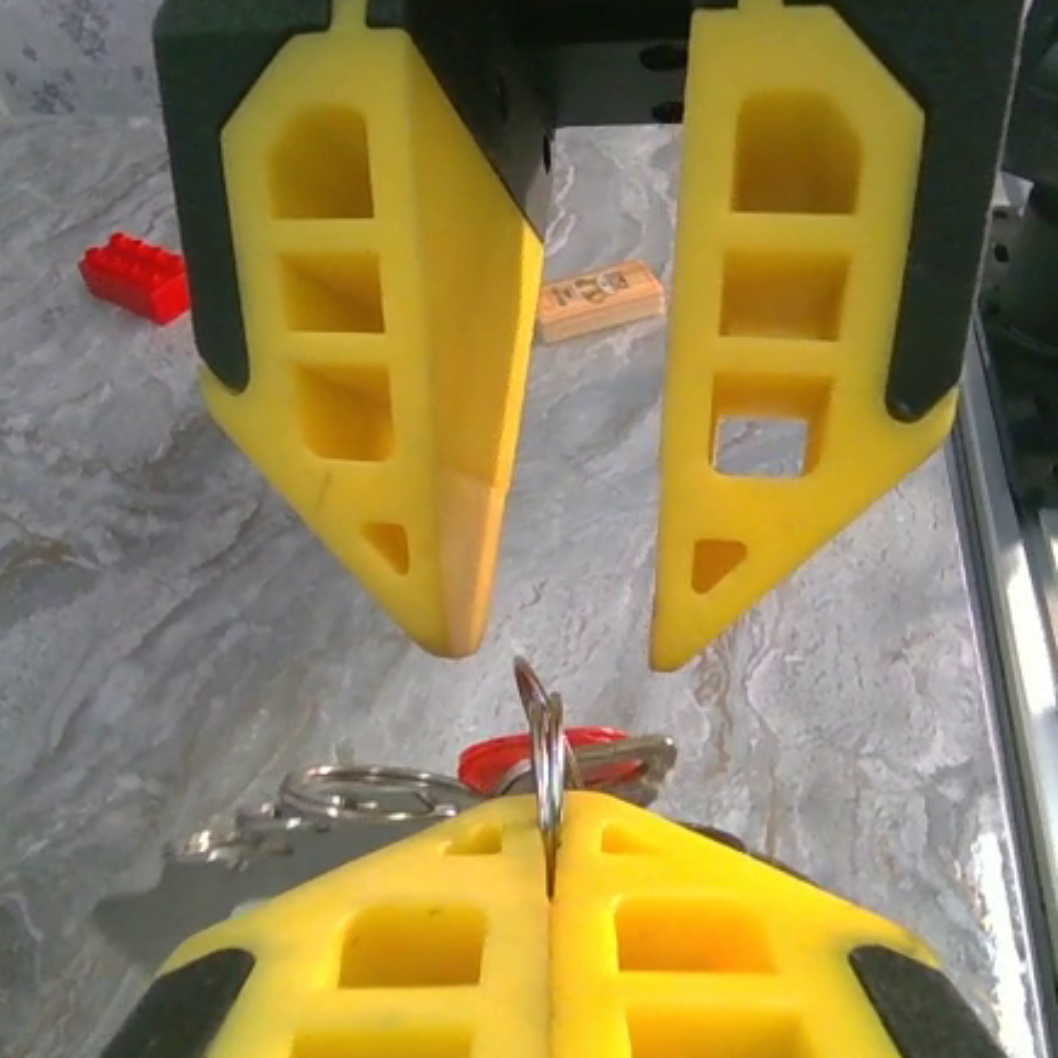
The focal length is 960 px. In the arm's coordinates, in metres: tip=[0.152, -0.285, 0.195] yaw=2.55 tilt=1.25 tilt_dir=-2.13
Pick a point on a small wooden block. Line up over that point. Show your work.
Small wooden block: at (598, 299)
Where the gripper would land: below the image
Error right in the image ≈ 0.008 m
Error up in the image ≈ 0.341 m
Image right, in the arm's axes = (cos(yaw), sin(yaw)) = (cos(2.55), sin(2.55)) = (-0.830, 0.558)
Image up, in the arm's axes = (-sin(yaw), cos(yaw)) = (-0.558, -0.830)
Move = error right * image right + error up * image up = 0.008 * (-0.830, 0.558) + 0.341 * (-0.558, -0.830) = (-0.197, -0.279) m
Target = tip + move = (0.152, -0.285) + (-0.197, -0.279) = (-0.045, -0.564) m
Distance to move = sqrt((-0.197)^2 + (-0.279)^2) = 0.342 m
Lined up to begin with (within 0.02 m)? 0.342 >= 0.02, so no
